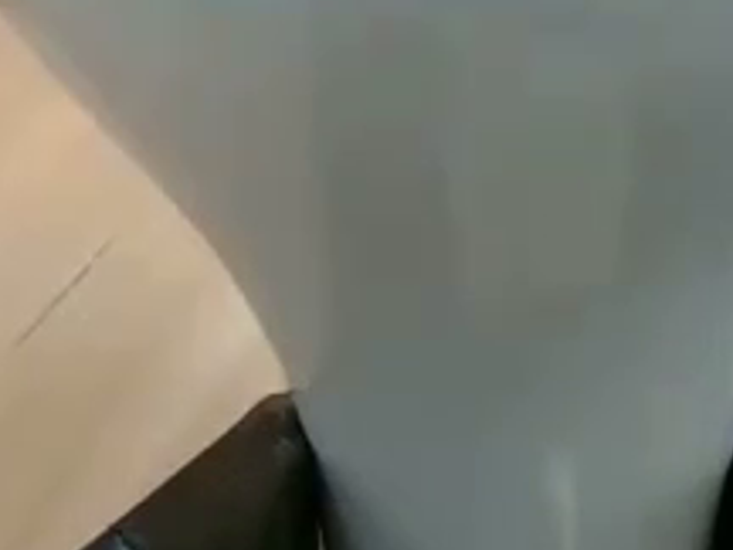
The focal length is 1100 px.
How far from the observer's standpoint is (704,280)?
7.1 centimetres

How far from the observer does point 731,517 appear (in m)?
0.090

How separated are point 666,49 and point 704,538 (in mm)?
44

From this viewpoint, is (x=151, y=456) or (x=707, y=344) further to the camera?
(x=151, y=456)

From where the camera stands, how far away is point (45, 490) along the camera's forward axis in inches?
6.19

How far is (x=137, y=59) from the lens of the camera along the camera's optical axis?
70 mm

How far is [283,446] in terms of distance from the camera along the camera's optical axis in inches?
3.57

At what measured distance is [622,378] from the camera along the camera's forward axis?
0.244 feet

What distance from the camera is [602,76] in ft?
0.204

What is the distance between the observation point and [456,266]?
70 millimetres

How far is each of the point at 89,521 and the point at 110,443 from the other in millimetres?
12

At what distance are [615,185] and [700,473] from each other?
0.028m

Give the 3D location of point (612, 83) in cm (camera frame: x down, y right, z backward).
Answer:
(-1.1, 1.4, -6.2)

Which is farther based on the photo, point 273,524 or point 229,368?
point 229,368

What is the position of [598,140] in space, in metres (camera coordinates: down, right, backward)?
(-0.008, 0.014, -0.064)

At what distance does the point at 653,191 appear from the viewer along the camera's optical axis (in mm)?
66

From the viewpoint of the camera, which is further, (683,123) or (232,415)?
(232,415)

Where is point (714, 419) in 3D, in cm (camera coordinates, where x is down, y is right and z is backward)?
(1.0, 2.5, -8.0)

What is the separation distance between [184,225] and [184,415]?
0.033m

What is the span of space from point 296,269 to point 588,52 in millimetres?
25
